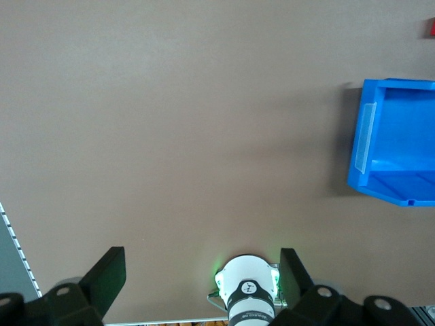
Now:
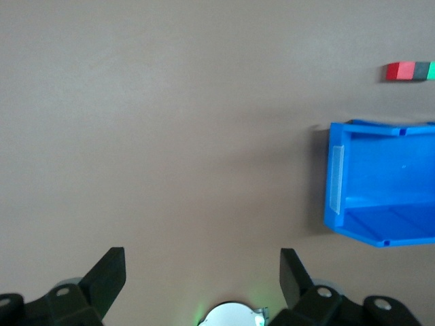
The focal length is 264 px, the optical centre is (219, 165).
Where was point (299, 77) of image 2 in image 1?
[335, 30]
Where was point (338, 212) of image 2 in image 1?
[363, 172]
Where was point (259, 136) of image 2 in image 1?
[289, 91]
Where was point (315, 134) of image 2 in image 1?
[346, 92]
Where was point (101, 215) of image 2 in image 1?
[132, 163]
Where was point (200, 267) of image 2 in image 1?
[222, 219]
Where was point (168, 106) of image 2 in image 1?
[200, 57]
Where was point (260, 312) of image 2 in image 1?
[276, 267]
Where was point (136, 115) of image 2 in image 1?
[168, 64]
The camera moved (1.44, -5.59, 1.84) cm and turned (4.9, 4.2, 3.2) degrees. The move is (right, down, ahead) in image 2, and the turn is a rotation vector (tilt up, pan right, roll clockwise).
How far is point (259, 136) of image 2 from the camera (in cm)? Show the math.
Same point in image 1: (289, 91)
Lens distortion: small
Without the rotation = (289, 91) rotated by (-4.9, -4.2, -3.2) degrees = (264, 113)
Disparity in y = 113 - 136 = -23 px
Pixels from centre = 113 - 165 = -52 px
Depth = (focal length × move down - pixels from centre × move ahead) / disparity = (264 × (-5.59) - (-52) × 1.84) / (-23) = (-1475.76 - (-95.68)) / (-23) = -1380.08 / (-23) = 60.0 cm
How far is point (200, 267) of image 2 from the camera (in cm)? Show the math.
Same point in image 1: (222, 219)
Lens distortion: small
Without the rotation = (222, 219) rotated by (-4.9, -4.2, -3.2) degrees = (206, 243)
Disparity in y = 243 - 267 = -24 px
Pixels from centre = 243 - 165 = 78 px
Depth = (focal length × move down - pixels from centre × move ahead) / disparity = (264 × (-5.59) - 78 × 1.84) / (-24) = (-1475.76 - 143.52) / (-24) = -1619.28 / (-24) = 67.5 cm
